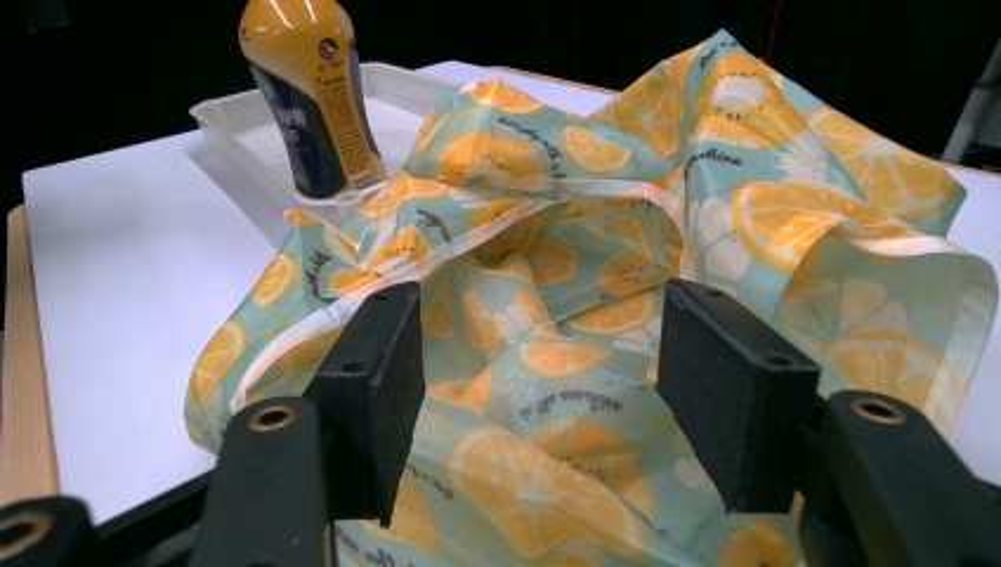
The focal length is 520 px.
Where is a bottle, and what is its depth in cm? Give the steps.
Position in the image: (296, 31)
Opposite edges: (269, 104), (359, 81)
Size in the image = √((359 − 269)² + (104 − 81)²) = 93 px
Actual size ≈ 5.2 cm
Depth = focal length × actual size ÷ size in the image = 520 × 5.2 ÷ 93 = 29.1 cm
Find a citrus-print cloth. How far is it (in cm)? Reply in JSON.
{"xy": [718, 183], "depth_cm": 14.1}
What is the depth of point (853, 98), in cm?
149.1
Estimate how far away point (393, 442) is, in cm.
7.8
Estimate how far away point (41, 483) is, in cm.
20.6
